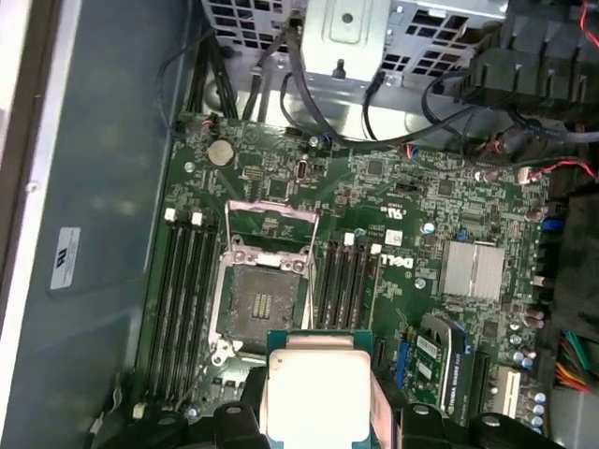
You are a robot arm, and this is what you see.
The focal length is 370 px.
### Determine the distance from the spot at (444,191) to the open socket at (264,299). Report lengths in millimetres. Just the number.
167

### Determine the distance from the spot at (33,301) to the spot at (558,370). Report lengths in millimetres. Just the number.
340

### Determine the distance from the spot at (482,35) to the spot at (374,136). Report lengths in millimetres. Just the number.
99

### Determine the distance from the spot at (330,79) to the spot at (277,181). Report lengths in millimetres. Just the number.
98

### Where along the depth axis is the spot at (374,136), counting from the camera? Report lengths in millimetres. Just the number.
302

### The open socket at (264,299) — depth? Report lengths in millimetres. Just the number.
290

